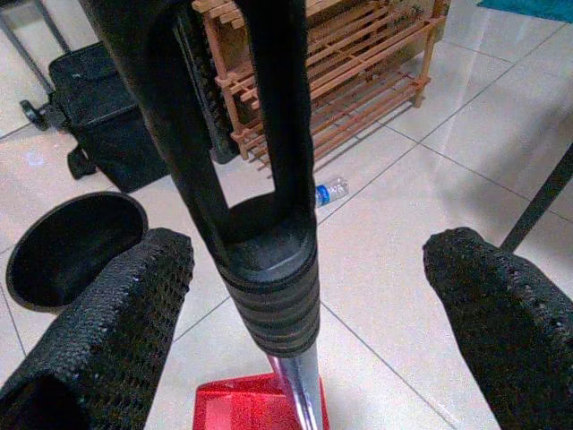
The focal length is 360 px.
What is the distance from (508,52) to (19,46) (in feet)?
5.142

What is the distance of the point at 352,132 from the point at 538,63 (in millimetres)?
686

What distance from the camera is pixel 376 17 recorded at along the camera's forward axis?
97.3 centimetres

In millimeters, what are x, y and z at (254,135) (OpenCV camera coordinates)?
(-88, -212, 1025)

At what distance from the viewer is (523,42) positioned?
1.200 m

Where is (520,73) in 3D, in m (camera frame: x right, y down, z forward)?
(0.723, -0.423, 1.109)

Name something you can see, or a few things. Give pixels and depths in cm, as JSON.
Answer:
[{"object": "black ribbed grip", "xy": [269, 260], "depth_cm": 8.3}]

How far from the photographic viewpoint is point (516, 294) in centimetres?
6.8

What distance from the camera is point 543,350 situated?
6.1 centimetres

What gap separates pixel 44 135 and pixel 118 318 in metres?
1.452

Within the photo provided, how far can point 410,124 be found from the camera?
3.416ft

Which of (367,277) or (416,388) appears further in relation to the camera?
(367,277)

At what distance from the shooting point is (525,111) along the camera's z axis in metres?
1.011

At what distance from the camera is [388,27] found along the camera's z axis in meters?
0.962

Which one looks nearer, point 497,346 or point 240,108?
point 497,346

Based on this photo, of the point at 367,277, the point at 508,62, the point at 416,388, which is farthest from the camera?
the point at 508,62

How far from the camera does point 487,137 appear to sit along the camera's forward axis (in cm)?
97.2

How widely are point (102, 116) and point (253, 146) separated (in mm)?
396
